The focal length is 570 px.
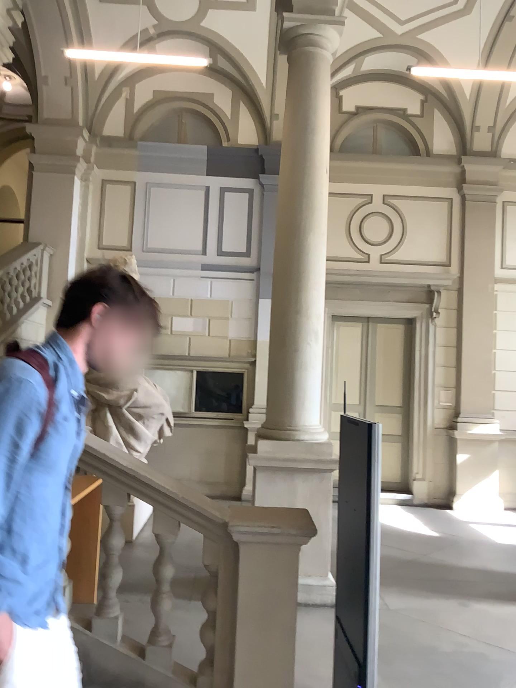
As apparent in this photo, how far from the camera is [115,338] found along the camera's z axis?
1482 millimetres

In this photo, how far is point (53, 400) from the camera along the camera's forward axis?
136 centimetres

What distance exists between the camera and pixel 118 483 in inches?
115

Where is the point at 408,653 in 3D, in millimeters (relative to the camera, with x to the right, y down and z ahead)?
(1122, 2344, 4246)

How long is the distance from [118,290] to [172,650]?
359 centimetres

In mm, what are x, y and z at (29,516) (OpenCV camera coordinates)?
(-533, 420, 1343)

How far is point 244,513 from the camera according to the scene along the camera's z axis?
117 inches

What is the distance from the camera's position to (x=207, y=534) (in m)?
2.93

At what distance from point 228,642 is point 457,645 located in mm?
2367

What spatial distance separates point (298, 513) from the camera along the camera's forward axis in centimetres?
297

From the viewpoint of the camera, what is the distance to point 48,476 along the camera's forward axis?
54.8 inches

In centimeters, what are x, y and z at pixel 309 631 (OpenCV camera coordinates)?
(39, 222, 431)

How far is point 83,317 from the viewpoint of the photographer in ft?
4.70

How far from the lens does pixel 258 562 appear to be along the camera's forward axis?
2836mm
